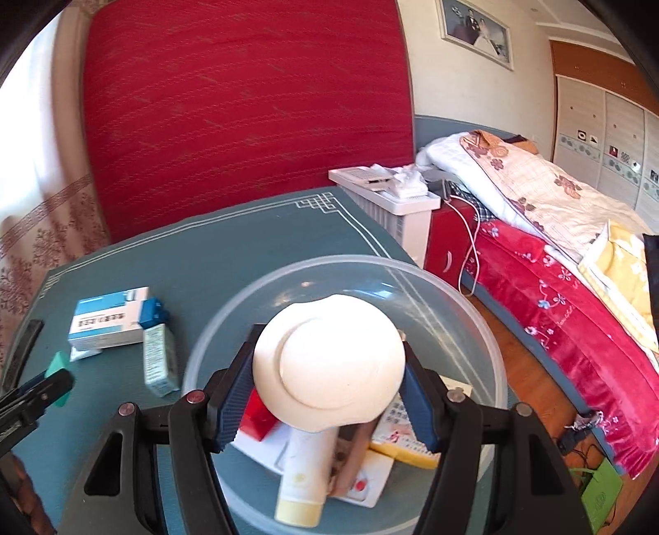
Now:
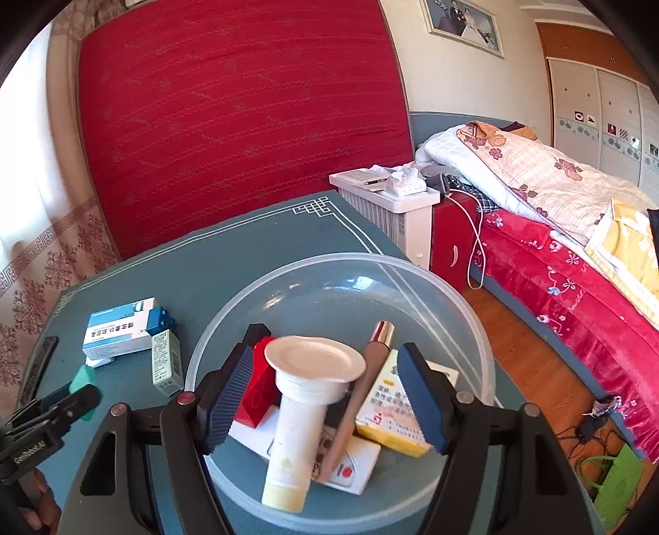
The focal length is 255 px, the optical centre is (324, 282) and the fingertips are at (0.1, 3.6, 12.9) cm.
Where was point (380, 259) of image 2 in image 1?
[390, 264]
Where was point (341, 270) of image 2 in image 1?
[351, 272]
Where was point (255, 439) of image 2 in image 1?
[261, 451]
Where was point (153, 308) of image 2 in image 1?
[147, 298]
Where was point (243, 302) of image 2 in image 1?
[249, 299]
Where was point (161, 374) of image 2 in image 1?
[154, 373]
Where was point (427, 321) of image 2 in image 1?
[437, 330]
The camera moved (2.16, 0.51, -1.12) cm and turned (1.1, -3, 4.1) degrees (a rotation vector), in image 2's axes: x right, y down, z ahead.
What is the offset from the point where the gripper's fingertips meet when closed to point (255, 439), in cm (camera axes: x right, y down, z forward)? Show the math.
Match in image 1: (261, 451)
Lens distortion: too large to triangulate
Depth ≈ 14.4 cm
Right of the camera ≈ -4.6 cm
Down from the camera ≈ 10.7 cm
From the fingertips = (right, down, depth) − fingertips = (-4.6, 10.7, 14.4) − (0.1, 3.6, 12.9) = (-4.7, 7.1, 1.5) cm
Is that point where the fingertips would close? no
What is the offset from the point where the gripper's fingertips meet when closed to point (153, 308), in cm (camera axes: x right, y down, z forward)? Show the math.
Match in image 1: (147, 298)
Lens distortion: large, but it mostly cancels out here
With the camera's turn undone = (147, 298) rotated by (-1.1, 3, -4.1) degrees = (167, 314)
Parallax in x = 167 − 153 = 14 px
Pixels from centre = 167 − 324 = -157 px
Depth = (focal length × move right − pixels from centre × move ahead) / parallax = (255 × 2.16 − (-157) × (-1.12)) / 14 = (550.8 − 175.84) / 14 = 374.96 / 14 = 26.8 cm
Right of the camera ≈ -21.5 cm
Down from the camera ≈ 3.3 cm
From the fingertips = (right, down, depth) − fingertips = (-21.5, 3.3, 26.8) − (0.1, 3.6, 12.9) = (-21.6, -0.3, 13.9) cm
Is that point where the fingertips would close? no
